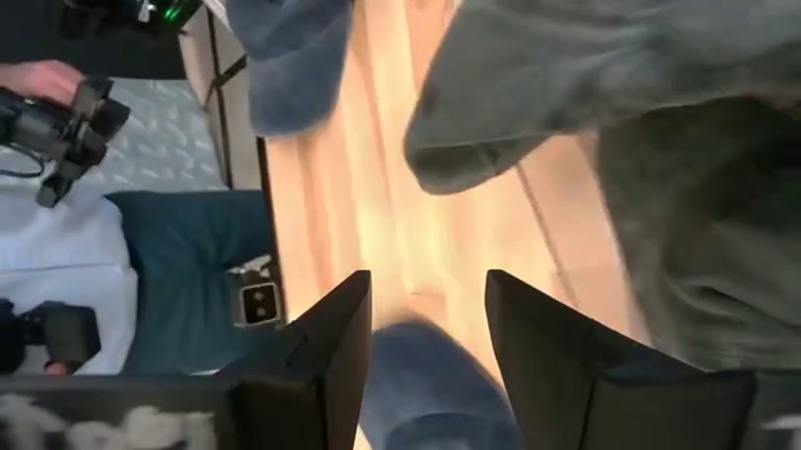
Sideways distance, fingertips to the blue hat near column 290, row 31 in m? left 0.108
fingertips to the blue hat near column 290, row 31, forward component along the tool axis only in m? 0.309
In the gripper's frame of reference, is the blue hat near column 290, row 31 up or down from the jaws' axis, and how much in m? up 0.091
